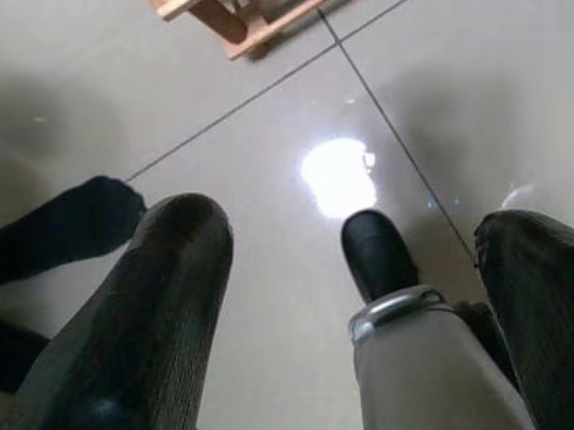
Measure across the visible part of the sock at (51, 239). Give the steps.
True span ≈ 7.3 cm
Endpoints: (38, 209), (62, 263)
Span in the image = √((62 − 38)² + (263 − 209)²) = 59 px
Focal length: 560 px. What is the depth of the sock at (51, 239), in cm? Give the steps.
Distance = focal length × true span ÷ span in the image = 560 × 7.3 ÷ 59 = 69.3 cm
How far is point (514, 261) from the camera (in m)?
0.089
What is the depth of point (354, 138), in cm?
66.6
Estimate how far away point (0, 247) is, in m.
0.698
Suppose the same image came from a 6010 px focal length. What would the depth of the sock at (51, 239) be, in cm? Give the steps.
Distance = focal length × true span ÷ span in the image = 6010 × 7.3 ÷ 59 = 743.6 cm
